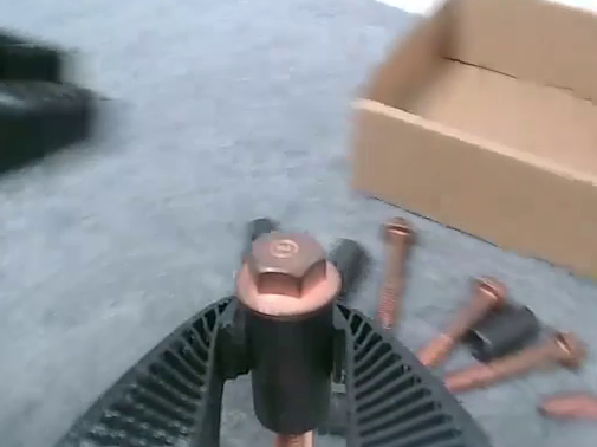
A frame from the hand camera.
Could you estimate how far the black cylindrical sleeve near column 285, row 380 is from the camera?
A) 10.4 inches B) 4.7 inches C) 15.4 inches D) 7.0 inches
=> B
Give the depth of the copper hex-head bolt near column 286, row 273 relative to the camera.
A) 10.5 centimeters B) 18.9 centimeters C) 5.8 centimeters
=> A
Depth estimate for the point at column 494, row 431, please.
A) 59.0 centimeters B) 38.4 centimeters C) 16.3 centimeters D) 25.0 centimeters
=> D
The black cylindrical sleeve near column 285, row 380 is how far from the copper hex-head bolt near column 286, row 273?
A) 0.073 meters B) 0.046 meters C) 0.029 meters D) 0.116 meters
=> C
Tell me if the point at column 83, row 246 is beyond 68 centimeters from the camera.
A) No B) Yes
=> A
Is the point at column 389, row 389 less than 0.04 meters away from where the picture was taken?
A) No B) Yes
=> A
